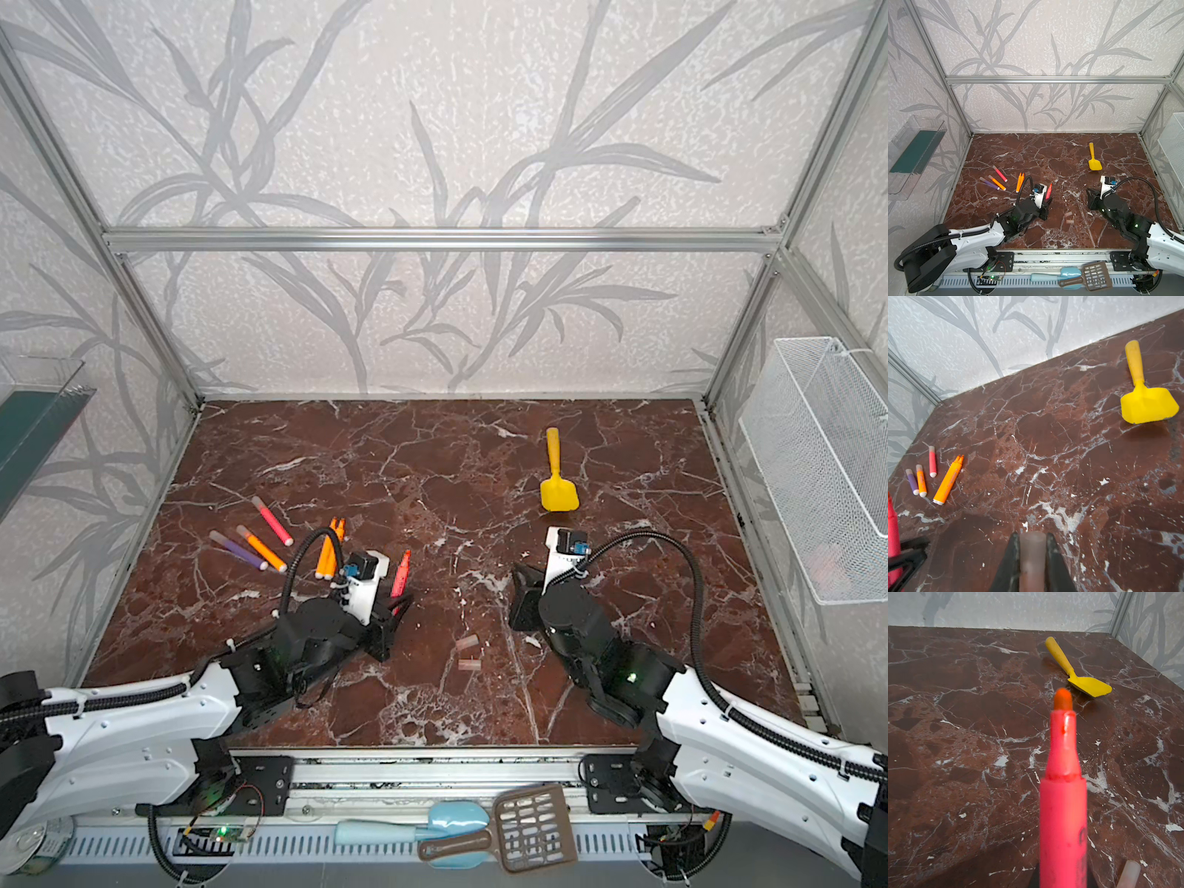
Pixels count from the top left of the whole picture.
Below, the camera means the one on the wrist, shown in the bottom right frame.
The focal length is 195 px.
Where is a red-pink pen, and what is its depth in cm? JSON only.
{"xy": [1063, 819], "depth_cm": 5.6}
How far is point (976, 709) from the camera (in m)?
0.298
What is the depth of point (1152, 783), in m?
0.300
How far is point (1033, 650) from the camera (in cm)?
46.3
